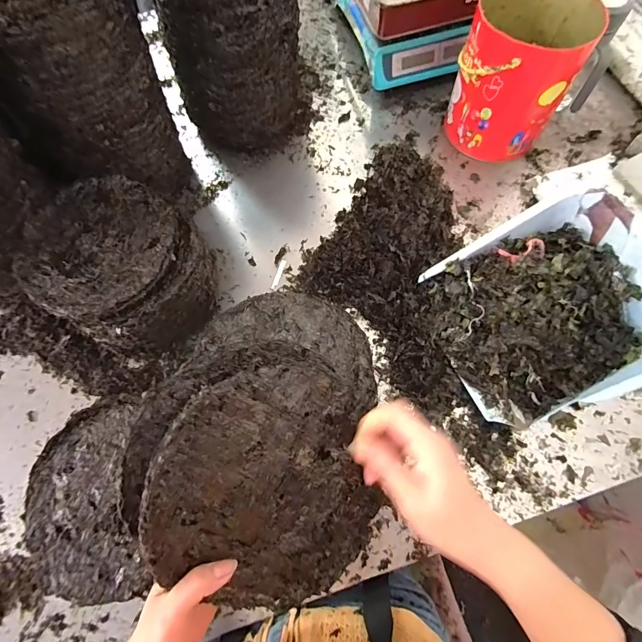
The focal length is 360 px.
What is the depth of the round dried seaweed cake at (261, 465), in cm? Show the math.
Endpoints: (262, 351), (262, 606)
True size ≈ 20.3 cm
Size in pixels = 606 − 351 = 255 px
Distance from the camera = focal length × true size ÷ size in pixels = 360 × 20.3 ÷ 255 = 28.7 cm
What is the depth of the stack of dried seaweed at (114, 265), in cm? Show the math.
Endpoints: (35, 216), (210, 317)
True size ≈ 28.3 cm
Size in pixels = √((210 − 35)² + (317 − 216)²) = 202 px
Distance from the camera = focal length × true size ÷ size in pixels = 360 × 28.3 ÷ 202 = 50.4 cm
